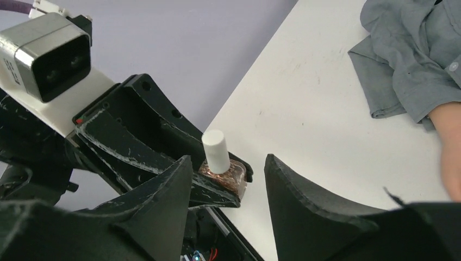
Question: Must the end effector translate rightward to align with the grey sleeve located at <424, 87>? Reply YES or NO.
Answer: YES

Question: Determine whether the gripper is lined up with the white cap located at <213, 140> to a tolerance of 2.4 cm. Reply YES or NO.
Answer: YES

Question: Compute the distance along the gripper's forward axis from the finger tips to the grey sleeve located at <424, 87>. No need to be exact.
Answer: 19 cm ahead.

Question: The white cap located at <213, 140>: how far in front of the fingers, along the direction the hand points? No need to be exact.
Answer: 1 cm from the fingertips.

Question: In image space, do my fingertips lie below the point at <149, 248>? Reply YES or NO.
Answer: NO.

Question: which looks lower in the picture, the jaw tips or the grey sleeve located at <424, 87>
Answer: In the picture, the jaw tips appear lower than the grey sleeve located at <424, 87>.

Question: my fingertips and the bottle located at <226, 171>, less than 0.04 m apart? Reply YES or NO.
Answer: YES

